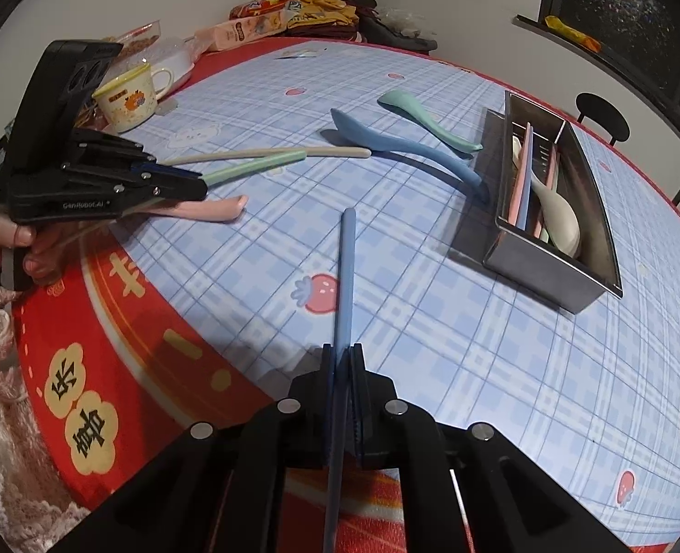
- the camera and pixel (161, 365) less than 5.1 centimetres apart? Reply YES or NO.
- NO
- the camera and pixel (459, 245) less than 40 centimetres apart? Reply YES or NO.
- YES
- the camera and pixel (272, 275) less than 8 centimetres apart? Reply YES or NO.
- NO
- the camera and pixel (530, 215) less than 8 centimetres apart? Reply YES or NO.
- NO
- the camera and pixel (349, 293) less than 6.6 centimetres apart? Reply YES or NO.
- NO
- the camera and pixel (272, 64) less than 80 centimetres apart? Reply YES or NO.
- YES
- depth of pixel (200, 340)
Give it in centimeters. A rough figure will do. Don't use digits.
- Fourteen centimetres
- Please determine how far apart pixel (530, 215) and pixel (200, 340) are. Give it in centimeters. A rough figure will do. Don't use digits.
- Twenty-five centimetres
